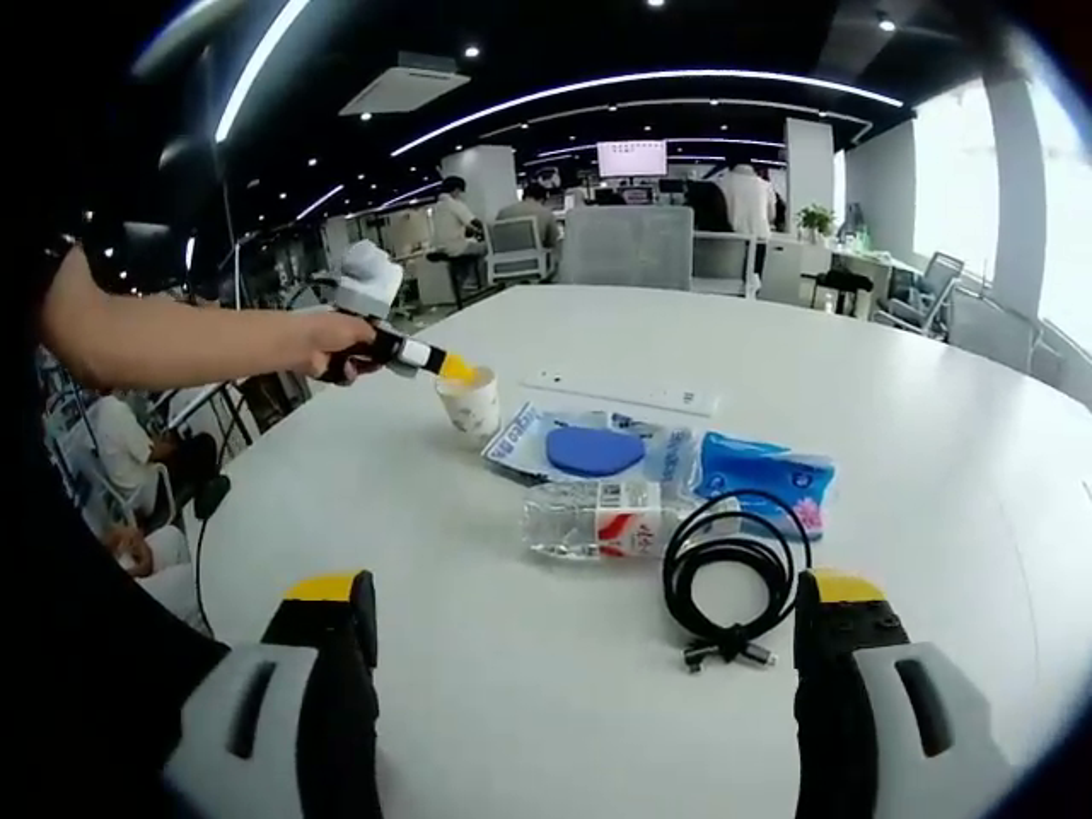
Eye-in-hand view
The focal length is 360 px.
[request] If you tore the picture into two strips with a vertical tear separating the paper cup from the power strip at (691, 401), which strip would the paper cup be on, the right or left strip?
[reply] left
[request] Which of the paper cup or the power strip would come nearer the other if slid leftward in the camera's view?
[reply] the power strip
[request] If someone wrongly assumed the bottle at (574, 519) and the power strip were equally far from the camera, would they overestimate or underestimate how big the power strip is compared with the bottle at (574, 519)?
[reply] underestimate
